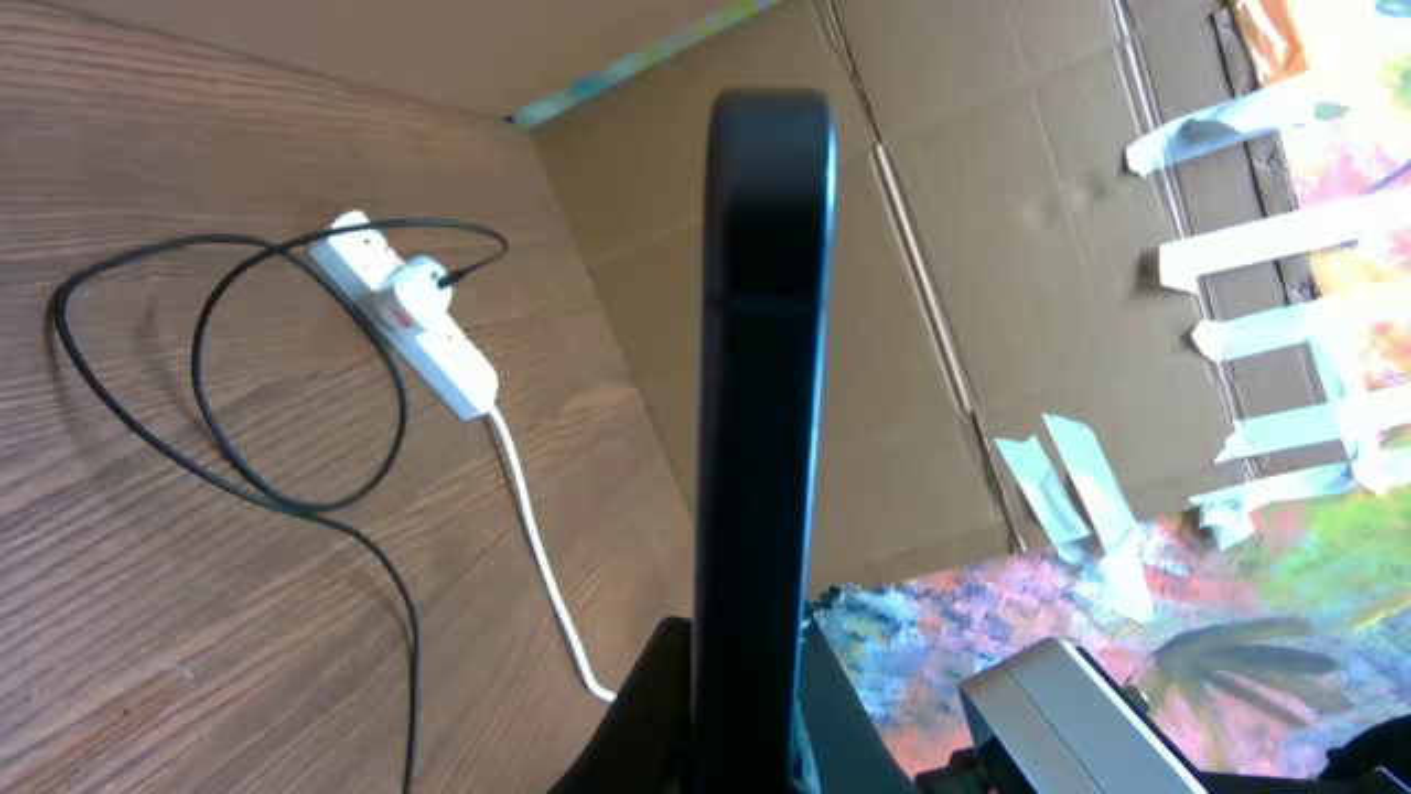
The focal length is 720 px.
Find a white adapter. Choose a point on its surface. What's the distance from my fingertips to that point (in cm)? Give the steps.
Where the fingertips would meet: at (700, 651), depth ~ 9.5 cm
White adapter: at (389, 285), depth ~ 56.7 cm
Forward = object depth - fingertip depth = 56.7 - 9.5 = 47.2 cm
Right of the fingertips ~ -25.2 cm
Down from the fingertips ~ -12.3 cm
Distance = sqrt(forward**2 + right**2 + down**2) = sqrt(47.2**2 + (-25.2)**2 + (-12.3)**2) = 54.9 cm
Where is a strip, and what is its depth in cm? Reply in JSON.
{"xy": [1290, 102], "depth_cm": 81.9}
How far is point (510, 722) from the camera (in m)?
0.59
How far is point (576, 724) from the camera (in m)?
0.68
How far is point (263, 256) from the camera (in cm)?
51.4
